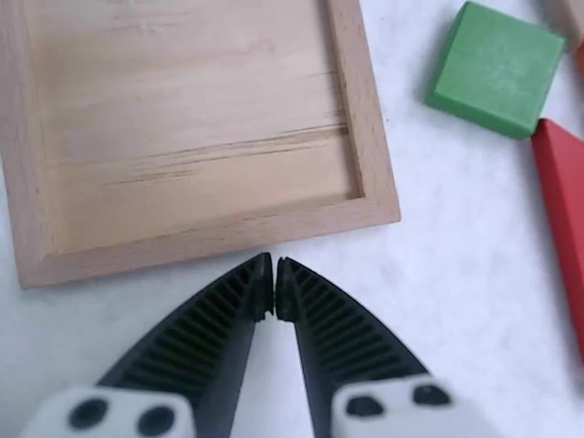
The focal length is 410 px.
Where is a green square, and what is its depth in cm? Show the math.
Position in the image: (499, 61)
Edge pixels: (445, 52), (548, 91)
Apparent size = √((548 − 445)² + (91 − 52)²) = 110 px
Real size ≈ 3.4 cm
Depth = focal length × real size ÷ apparent size = 410 × 3.4 ÷ 110 = 12.7 cm
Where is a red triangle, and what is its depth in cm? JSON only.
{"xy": [558, 151], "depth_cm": 13.1}
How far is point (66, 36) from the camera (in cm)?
13.8
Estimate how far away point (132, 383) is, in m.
0.081
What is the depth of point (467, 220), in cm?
13.5
